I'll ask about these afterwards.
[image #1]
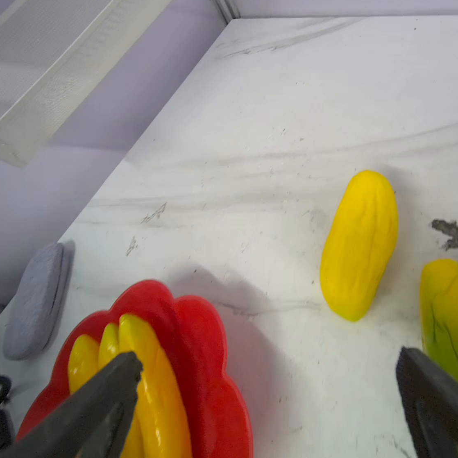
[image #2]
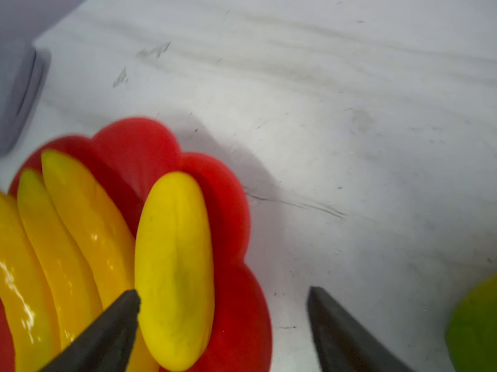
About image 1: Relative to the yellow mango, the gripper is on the left.
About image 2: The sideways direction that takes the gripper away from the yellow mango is right.
